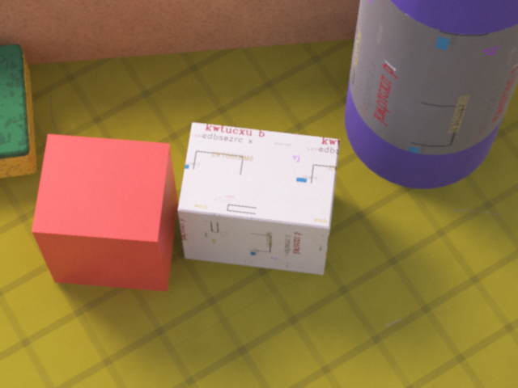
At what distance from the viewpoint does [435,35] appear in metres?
0.492

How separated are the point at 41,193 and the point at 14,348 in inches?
3.38

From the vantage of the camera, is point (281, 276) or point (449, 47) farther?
point (281, 276)

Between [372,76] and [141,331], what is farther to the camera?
[141,331]

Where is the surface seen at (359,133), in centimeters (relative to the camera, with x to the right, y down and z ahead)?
(4.8, -2.9, 61.1)

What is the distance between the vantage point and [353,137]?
0.623 meters

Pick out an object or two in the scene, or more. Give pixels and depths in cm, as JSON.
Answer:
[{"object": "box", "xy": [257, 198], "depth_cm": 55.6}]

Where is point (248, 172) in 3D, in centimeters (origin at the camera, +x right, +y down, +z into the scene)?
(-0.5, -0.9, 56.1)

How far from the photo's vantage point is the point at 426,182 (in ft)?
2.026

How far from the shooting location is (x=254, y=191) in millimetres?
557

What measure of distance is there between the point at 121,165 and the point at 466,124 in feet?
0.503

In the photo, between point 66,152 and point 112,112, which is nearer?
point 66,152

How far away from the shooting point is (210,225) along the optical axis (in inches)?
22.29

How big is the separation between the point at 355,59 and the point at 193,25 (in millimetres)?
99

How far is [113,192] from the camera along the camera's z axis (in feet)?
1.810

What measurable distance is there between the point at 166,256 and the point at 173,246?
2.7 centimetres

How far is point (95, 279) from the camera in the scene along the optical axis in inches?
23.47

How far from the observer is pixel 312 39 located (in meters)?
0.654
